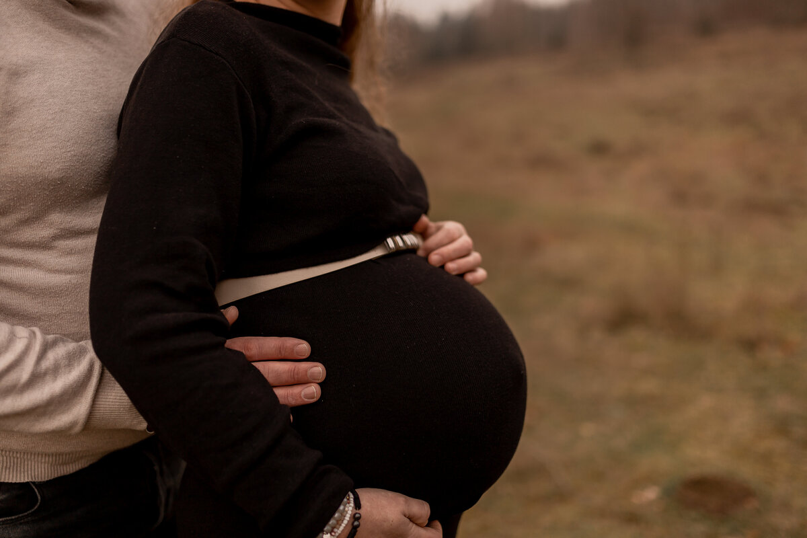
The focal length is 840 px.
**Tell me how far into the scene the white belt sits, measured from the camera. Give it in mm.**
824 millimeters

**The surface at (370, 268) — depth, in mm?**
859 millimeters

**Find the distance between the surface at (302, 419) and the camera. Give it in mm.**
812 millimeters

